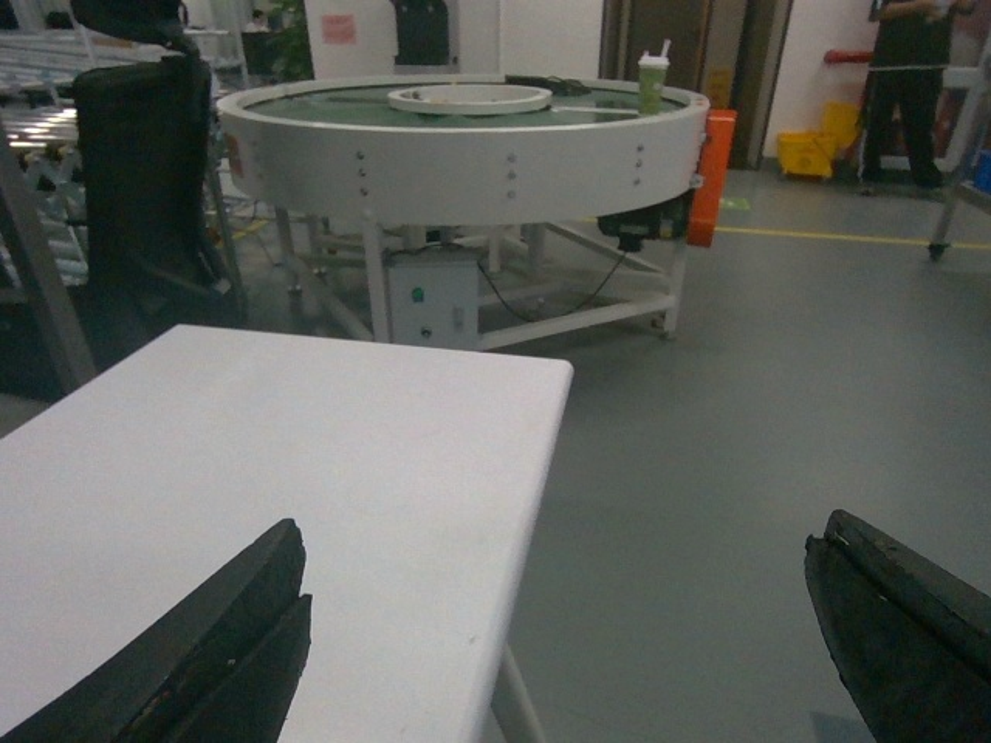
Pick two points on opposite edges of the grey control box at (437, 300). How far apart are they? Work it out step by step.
Real size ≈ 24.8 cm
Edges: (390, 300), (477, 300)
Size in pixels = 477 - 390 = 87 px
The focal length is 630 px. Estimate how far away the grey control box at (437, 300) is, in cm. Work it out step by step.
Depth = focal length * real size / size in pixels = 630 * 24.8 / 87 = 179.6 cm
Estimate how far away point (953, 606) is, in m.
0.075
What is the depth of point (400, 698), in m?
0.345
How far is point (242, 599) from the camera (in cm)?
8.0
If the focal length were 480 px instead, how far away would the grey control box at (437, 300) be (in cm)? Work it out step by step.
Depth = focal length * real size / size in pixels = 480 * 24.8 / 87 = 136.8 cm
